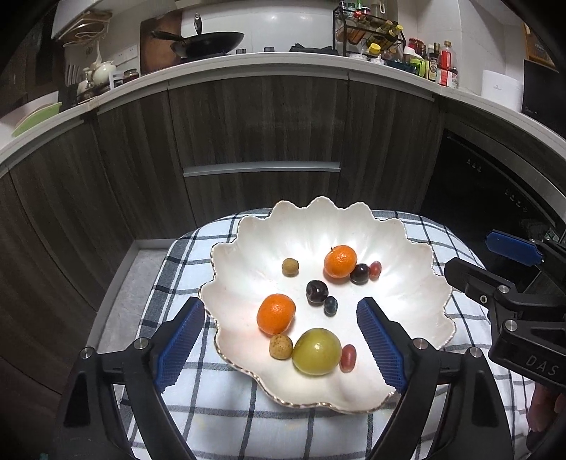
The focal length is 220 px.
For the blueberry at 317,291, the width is 2.7 centimetres.
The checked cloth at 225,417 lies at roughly 15.8 centimetres from the camera.
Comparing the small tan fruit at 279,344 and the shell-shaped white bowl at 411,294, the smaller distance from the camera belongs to the small tan fruit.
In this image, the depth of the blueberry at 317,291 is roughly 24.9 centimetres.
